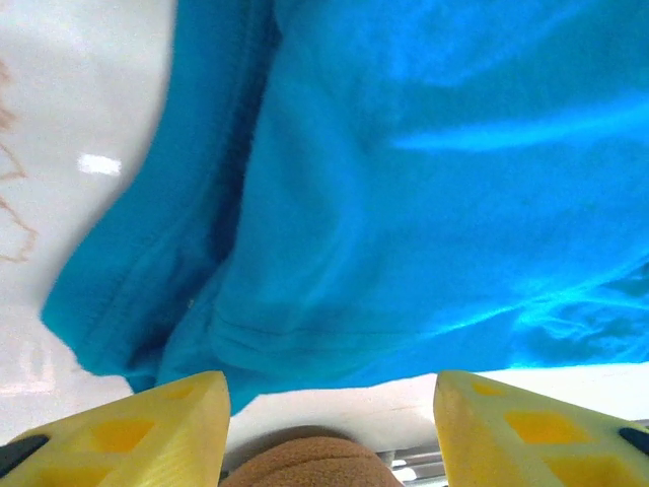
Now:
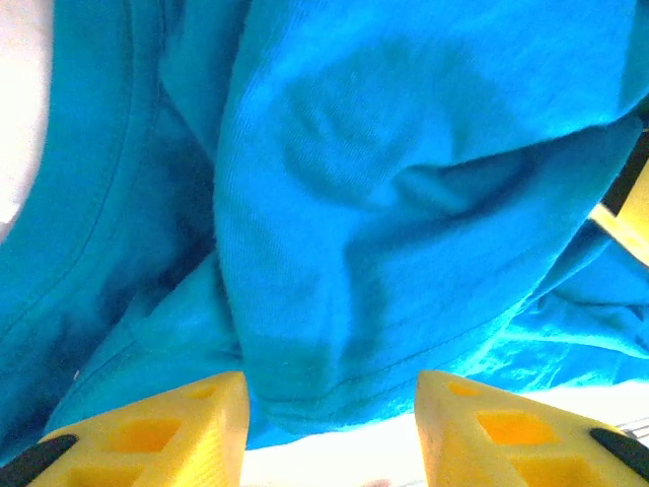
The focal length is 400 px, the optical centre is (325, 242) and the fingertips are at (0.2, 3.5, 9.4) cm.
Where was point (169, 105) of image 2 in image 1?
[279, 42]
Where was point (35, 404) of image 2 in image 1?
[155, 328]
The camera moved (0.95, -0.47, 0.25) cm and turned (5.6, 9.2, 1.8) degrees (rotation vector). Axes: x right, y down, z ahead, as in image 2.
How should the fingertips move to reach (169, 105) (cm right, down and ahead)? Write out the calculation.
Same point in image 1: (279, 42)
Lens distortion: small
With the camera's turn undone = (279, 42) rotated by (-5.6, -9.2, -1.8) degrees = (210, 86)
Parallax in x = 210 - 169 = 41 px
Pixels from centre = 210 - 325 = -115 px
Depth = (focal length * move right - pixels from centre * move ahead) / parallax = (400 * 0.95 - (-115) * 0.25) / 41 = (380 - (-28.75)) / 41 = 408.75 / 41 = 10.0 cm
Right of the camera = (x - centre x) * depth / focal length = (169 - 325) * 10.0 / 400 = -3.9 cm
Down from the camera = (y - centre y) * depth / focal length = (105 - 242) * 10.0 / 400 = -3.4 cm
From the fingertips = (right, down, depth) - fingertips = (-3.9, -3.4, 10.0) - (0.2, 3.5, 9.4) = (-4.1, -6.9, 0.6) cm
Between the fingers? no
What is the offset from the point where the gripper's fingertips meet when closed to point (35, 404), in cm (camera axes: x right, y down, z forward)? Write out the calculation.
Same point in image 1: (155, 328)
Lens distortion: small
With the camera's turn undone = (155, 328) rotated by (-5.6, -9.2, -1.8) degrees = (70, 387)
Parallax in x = 70 - 35 = 35 px
Pixels from centre = 70 - 325 = -255 px
Depth = (focal length * move right - pixels from centre * move ahead) / parallax = (400 * 0.95 - (-255) * 0.25) / 35 = (380 - (-63.75)) / 35 = 443.75 / 35 = 12.7 cm
Right of the camera = (x - centre x) * depth / focal length = (35 - 325) * 12.7 / 400 = -9.2 cm
Down from the camera = (y - centre y) * depth / focal length = (404 - 242) * 12.7 / 400 = 5.1 cm
From the fingertips = (right, down, depth) - fingertips = (-9.2, 5.1, 12.7) - (0.2, 3.5, 9.4) = (-9.4, 1.6, 3.3) cm
Between the fingers? no
